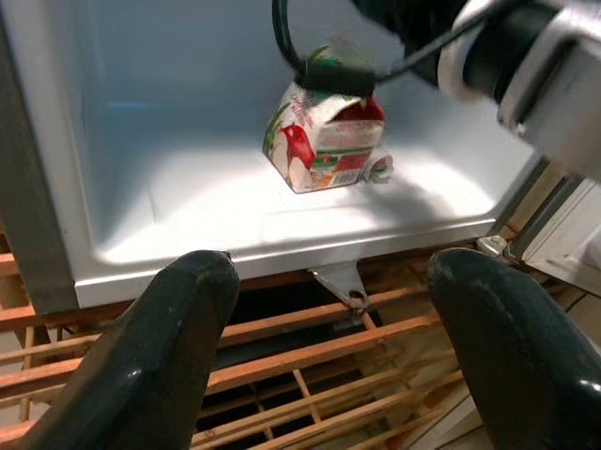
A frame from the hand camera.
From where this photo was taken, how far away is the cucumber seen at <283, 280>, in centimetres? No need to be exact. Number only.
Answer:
not in this picture
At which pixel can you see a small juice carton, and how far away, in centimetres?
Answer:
<324, 144>, 28 centimeters
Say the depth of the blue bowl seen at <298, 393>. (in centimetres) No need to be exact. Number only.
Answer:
not in view
